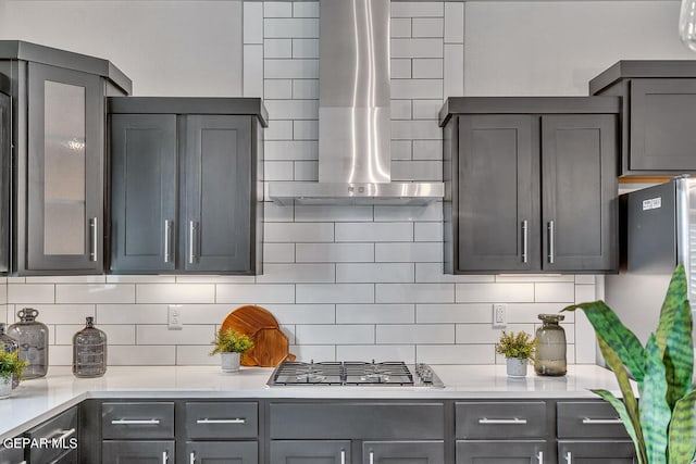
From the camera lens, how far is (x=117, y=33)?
336 centimetres

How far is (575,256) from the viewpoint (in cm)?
301

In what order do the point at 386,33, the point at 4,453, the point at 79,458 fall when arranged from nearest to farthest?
the point at 4,453 < the point at 79,458 < the point at 386,33

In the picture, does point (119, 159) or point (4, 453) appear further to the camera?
point (119, 159)

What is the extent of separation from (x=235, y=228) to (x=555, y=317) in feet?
5.01

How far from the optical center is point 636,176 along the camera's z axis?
2.99 m

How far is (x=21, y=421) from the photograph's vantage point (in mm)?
2123

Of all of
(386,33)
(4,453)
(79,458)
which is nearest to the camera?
(4,453)

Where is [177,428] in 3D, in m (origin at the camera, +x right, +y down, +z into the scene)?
(-0.70, 0.81, 2.68)

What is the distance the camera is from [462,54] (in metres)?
3.37

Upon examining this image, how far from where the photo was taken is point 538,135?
9.95ft

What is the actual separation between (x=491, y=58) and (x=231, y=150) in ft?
4.72

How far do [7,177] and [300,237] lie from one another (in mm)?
1367

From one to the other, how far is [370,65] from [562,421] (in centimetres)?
183

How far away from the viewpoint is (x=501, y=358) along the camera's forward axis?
131 inches

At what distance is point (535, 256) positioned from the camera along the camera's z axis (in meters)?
3.02

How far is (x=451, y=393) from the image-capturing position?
8.80ft

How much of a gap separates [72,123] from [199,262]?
82 cm

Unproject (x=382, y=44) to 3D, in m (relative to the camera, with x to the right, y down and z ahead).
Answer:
(0.17, -0.92, 3.17)

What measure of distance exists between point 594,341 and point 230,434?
1.90 m

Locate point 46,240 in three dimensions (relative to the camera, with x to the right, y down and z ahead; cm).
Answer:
(-127, 4, 272)

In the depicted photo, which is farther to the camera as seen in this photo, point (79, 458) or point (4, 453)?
point (79, 458)
